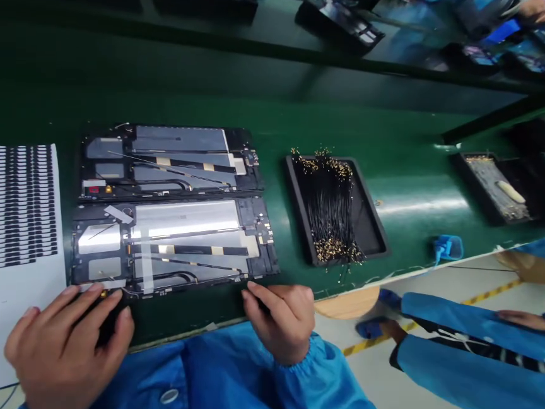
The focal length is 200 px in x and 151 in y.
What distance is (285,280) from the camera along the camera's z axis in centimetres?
30.2

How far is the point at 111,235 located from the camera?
8.09 inches

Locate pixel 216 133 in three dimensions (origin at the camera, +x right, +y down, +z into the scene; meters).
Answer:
(-0.092, -0.154, 0.312)

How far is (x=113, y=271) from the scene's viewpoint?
0.196 meters

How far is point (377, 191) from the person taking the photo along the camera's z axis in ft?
1.494

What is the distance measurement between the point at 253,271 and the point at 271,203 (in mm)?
144

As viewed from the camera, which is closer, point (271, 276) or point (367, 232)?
point (271, 276)

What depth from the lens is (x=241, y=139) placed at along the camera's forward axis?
0.324m

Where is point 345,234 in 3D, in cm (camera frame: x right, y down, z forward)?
(11.7, 6.7, 35.8)

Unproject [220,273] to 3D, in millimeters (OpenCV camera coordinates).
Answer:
(-68, 119, 246)

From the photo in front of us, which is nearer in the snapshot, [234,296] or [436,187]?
[234,296]

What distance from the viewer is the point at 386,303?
4.319ft

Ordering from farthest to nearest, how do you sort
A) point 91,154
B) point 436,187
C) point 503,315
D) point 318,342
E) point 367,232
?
point 503,315 > point 436,187 > point 367,232 > point 318,342 > point 91,154

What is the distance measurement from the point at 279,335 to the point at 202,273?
12.4cm

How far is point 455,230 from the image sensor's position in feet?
1.660

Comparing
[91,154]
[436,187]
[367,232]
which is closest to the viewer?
[91,154]

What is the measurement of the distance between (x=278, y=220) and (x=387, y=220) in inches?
9.06

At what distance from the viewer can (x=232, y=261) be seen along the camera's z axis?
0.850 feet

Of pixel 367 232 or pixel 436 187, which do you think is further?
pixel 436 187

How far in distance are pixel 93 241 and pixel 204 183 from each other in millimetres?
165

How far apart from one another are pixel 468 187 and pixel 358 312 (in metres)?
0.567

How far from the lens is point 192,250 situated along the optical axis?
0.242 metres

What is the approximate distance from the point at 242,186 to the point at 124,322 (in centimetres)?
25.8
